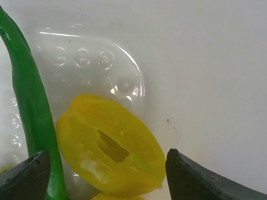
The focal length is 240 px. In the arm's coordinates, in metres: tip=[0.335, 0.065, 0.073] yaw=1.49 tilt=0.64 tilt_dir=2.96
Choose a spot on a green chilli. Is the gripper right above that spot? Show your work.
Green chilli: at (29, 102)
Going straight down, the gripper lands at: (106, 151)
Error right in the picture: about -0.048 m
Error up in the picture: about 0.032 m
Picture right, in the arm's axes = (cos(yaw), sin(yaw)) = (cos(1.49), sin(1.49)) = (0.081, 0.997)
Picture up, in the arm's axes = (-sin(yaw), cos(yaw)) = (-0.997, 0.081)
Move = error right * picture right + error up * picture up = -0.048 * (0.081, 0.997) + 0.032 * (-0.997, 0.081) = (-0.036, -0.045) m
Target = tip + move = (0.335, 0.065) + (-0.036, -0.045) = (0.299, 0.020) m
Length of the move = sqrt((-0.036)^2 + (-0.045)^2) = 0.058 m
Lined up (within 0.02 m)? 0.058 >= 0.02, so no
